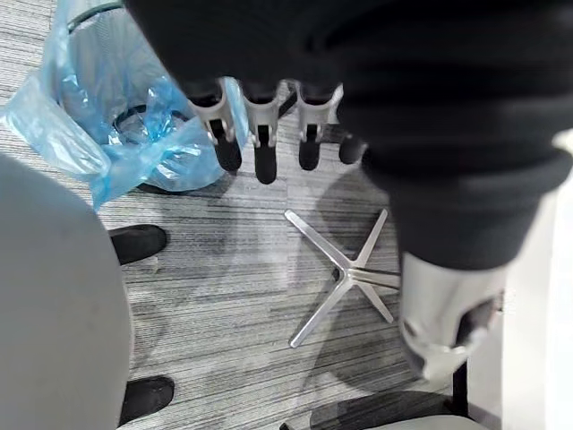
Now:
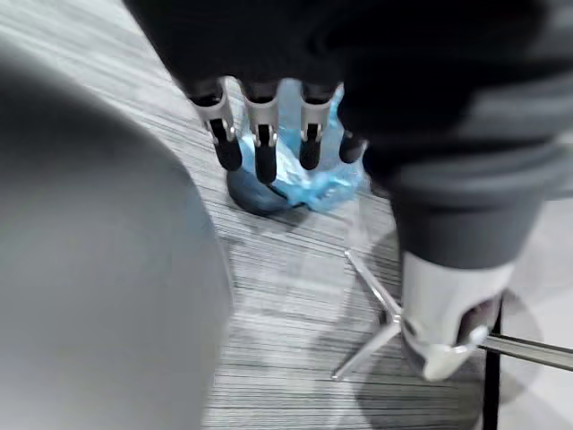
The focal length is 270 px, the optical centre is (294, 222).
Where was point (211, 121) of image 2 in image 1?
on the gripper
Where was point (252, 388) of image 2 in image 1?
[201, 377]
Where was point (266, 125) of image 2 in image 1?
on the gripper
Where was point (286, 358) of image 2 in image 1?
[234, 339]
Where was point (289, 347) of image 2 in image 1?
[235, 327]
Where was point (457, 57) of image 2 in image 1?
on the gripper
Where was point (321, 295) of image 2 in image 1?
[264, 266]
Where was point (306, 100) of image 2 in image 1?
on the gripper
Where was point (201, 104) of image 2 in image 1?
on the gripper
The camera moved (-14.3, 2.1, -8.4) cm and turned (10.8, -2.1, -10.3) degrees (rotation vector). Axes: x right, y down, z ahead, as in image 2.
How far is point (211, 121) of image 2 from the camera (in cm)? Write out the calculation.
In image 1: it moves with the camera, so can't triangulate
Depth by eye ≈ 12.9 cm
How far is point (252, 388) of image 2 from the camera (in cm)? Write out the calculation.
In image 1: (201, 377)
Lens distortion: small
Without the rotation = (201, 377) rotated by (-10.8, 2.1, 10.3) degrees = (166, 428)
Shift in x = 166 - 252 = -86 px
Pixels from centre = 166 - 294 = -128 px
Depth = (focal length · move right - pixels from centre · move ahead) / shift = (270 · (-14.3) - (-128) · (-8.4)) / (-86) = (-3861 - 1075.2) / (-86) = -4936.2 / (-86) = 57.4 cm
